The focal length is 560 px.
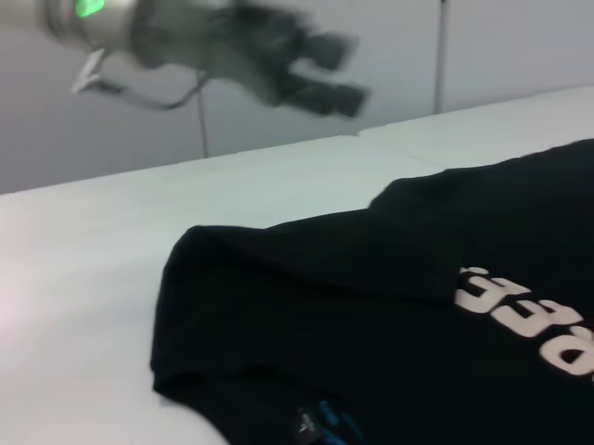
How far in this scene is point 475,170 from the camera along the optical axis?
659 mm

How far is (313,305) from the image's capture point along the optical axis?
398 mm

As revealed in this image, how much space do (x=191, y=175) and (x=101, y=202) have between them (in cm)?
12.5

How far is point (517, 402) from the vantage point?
0.30 m

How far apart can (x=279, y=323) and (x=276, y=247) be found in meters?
0.11

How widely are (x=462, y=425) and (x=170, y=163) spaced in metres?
0.75

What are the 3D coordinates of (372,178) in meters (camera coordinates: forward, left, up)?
(0.668, -0.083, 0.054)

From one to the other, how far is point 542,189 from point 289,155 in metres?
0.34

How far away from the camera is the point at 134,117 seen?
898 millimetres

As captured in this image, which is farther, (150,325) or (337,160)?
(337,160)

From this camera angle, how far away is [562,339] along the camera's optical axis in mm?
344

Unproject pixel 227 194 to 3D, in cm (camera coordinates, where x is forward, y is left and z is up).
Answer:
(64.4, 8.6, 3.4)

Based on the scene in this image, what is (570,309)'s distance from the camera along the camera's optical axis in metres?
0.38

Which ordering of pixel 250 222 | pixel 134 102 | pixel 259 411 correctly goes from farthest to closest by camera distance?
pixel 134 102, pixel 250 222, pixel 259 411

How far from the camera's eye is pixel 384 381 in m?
0.32

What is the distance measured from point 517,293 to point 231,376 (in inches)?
8.20

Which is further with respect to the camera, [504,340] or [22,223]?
[22,223]

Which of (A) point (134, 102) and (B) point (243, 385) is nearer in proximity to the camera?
(B) point (243, 385)

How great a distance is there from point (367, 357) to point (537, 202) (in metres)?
0.31

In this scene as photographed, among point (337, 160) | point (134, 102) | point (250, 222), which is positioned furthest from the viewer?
point (134, 102)

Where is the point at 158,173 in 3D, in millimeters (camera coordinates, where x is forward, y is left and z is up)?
(735, 188, 65)

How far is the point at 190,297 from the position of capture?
41.2 cm

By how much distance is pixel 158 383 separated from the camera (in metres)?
0.32
